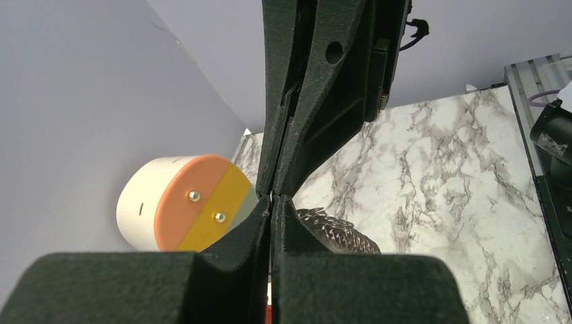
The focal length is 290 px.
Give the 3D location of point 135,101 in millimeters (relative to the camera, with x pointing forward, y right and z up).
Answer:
(679, -357, 150)

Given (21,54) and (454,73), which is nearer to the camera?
(21,54)

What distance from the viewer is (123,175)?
2.087 feet

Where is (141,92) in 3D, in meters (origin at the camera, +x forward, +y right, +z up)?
(0.693, -0.352, 0.174)

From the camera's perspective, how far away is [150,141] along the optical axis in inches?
27.67

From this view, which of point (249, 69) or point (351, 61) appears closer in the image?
point (351, 61)

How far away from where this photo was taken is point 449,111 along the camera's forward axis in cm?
64.5

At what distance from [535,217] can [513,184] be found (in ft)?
0.210

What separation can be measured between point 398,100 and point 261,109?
41.4cm

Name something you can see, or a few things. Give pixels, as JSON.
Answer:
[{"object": "tiny keyring", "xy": [271, 194]}]

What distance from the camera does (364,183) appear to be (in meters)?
0.631

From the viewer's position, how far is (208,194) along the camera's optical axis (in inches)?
22.22

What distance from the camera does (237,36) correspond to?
29.72 inches

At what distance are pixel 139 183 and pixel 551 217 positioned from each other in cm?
70.0

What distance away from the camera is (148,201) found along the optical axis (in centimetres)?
52.2

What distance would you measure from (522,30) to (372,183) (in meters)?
0.429

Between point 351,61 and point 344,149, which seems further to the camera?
point 344,149

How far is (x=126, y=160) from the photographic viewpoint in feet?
2.117
